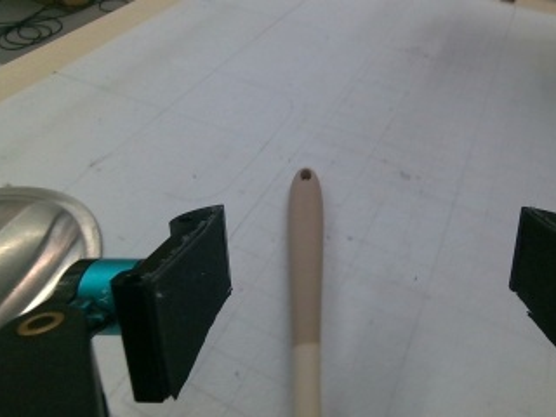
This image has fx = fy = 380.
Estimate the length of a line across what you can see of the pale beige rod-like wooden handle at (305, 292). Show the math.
True size ≈ 1.7 cm
Edges: (291, 292), (320, 292)
Size in the image = 320 - 291 = 29 px
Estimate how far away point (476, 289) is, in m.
0.230
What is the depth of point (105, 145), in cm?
29.5
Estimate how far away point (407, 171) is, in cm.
29.2
